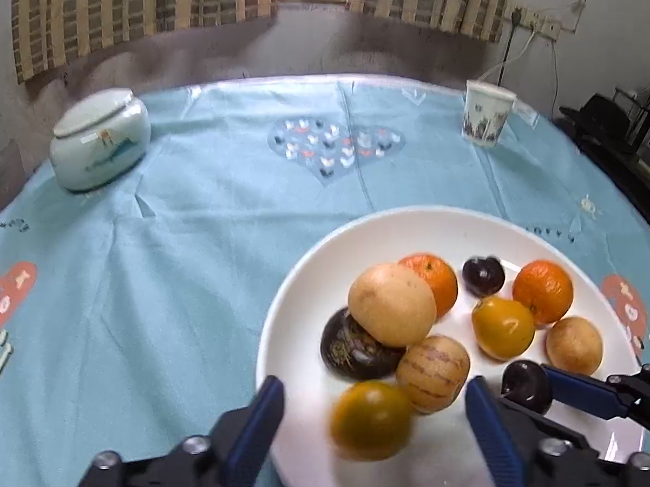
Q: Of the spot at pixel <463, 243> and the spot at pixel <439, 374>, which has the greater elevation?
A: The spot at pixel <439, 374>
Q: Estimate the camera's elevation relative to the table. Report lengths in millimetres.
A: Approx. 183 millimetres
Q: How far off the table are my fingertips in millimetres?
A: Approx. 59 millimetres
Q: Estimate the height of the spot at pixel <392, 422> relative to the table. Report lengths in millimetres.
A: Approx. 38 millimetres
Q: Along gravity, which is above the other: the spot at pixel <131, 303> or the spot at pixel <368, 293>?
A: The spot at pixel <368, 293>
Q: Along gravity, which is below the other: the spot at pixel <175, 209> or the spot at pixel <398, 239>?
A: The spot at pixel <175, 209>
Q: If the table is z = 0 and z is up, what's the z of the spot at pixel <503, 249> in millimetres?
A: Approx. 19 millimetres
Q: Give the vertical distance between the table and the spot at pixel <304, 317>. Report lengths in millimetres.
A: Approx. 21 millimetres
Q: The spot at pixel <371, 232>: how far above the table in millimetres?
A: Approx. 27 millimetres
